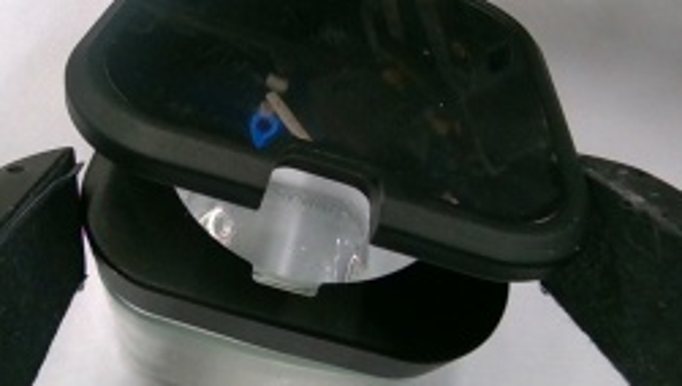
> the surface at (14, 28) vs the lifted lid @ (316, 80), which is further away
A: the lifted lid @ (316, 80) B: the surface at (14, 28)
B
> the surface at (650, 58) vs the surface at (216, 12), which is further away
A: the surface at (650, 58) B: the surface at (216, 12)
A
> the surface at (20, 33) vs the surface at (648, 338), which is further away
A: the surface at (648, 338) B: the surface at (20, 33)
B
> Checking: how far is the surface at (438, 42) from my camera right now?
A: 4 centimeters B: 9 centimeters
B
